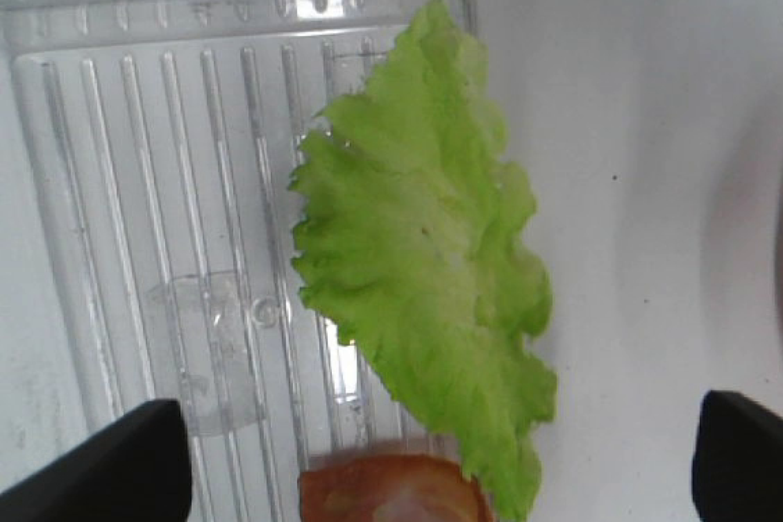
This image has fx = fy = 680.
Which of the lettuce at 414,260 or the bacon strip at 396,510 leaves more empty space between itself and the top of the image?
the bacon strip
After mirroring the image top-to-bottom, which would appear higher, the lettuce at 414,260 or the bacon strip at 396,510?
the bacon strip
